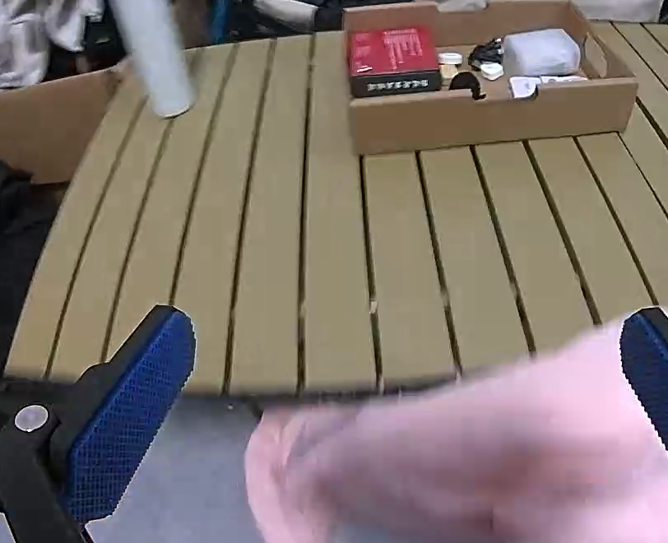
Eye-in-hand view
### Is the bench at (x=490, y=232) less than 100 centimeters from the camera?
yes

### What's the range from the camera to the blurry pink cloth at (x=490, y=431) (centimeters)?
27.6 centimeters

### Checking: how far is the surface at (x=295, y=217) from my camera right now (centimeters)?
47.8 centimeters

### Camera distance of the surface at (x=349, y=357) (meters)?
0.389 meters

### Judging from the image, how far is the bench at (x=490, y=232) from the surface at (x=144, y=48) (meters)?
0.433 meters

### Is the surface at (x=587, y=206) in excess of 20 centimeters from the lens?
yes

